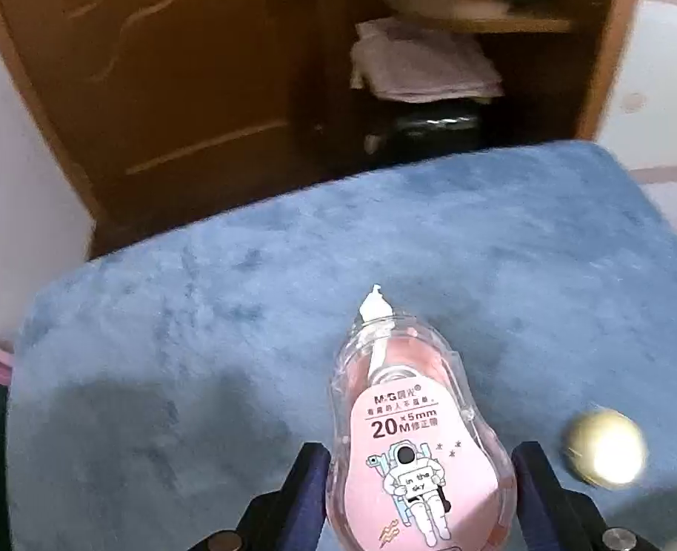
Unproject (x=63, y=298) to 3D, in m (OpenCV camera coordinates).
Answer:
(-0.280, 0.013, 0.400)

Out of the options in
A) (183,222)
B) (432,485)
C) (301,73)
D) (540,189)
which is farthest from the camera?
(183,222)

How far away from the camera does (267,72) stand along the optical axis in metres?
1.167

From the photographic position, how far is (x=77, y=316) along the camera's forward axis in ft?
1.256

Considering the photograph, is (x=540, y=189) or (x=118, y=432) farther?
(x=540, y=189)

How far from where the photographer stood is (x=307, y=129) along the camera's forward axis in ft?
4.383

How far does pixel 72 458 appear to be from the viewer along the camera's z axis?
301 millimetres

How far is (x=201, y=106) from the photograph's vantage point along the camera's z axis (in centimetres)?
120.2

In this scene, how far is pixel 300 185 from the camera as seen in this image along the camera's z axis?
1480mm

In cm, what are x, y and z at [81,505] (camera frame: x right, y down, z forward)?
(-20.7, 16.3, 27.8)

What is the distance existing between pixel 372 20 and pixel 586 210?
93.2cm

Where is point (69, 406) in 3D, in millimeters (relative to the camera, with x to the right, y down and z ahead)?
(-234, 100, 329)

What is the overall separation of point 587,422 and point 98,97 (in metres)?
1.324

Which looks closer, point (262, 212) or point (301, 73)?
point (262, 212)

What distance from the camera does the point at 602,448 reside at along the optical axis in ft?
0.778

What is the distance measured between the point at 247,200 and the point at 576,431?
4.422ft

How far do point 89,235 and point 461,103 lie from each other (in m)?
1.169

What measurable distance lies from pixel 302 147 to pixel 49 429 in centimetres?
119.1

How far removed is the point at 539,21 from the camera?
59.4 centimetres

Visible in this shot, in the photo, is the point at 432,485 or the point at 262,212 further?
the point at 262,212

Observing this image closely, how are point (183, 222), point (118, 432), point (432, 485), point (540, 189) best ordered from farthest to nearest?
point (183, 222), point (540, 189), point (118, 432), point (432, 485)

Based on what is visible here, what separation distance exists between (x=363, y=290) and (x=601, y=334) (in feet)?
0.617

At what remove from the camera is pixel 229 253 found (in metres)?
0.396
